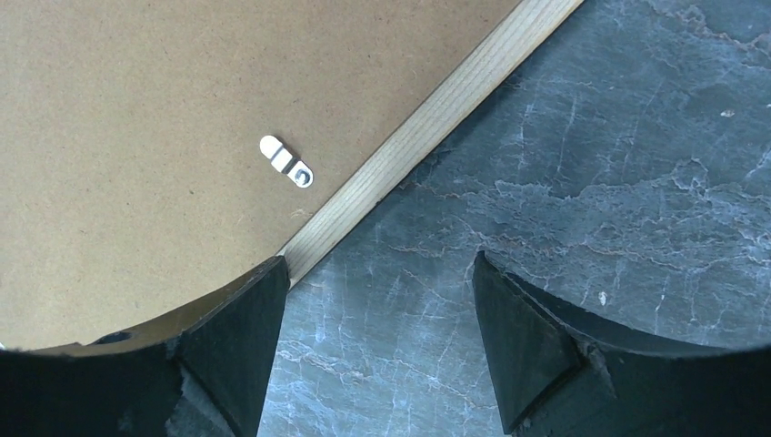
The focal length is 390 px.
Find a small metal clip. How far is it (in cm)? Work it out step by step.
Position in the image: (285, 161)
Endpoints: (261, 139), (310, 184)
Span in pixels = √((310 − 261)² + (184 − 139)²) = 67 px
Physical span ≈ 2.6 cm
Depth = focal length × physical span ÷ span in pixels = 390 × 2.6 ÷ 67 = 15.1 cm
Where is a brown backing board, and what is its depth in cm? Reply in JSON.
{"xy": [148, 204], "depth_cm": 17.5}
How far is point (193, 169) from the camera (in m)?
0.167
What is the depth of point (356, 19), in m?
0.142
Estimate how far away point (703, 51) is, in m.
0.128
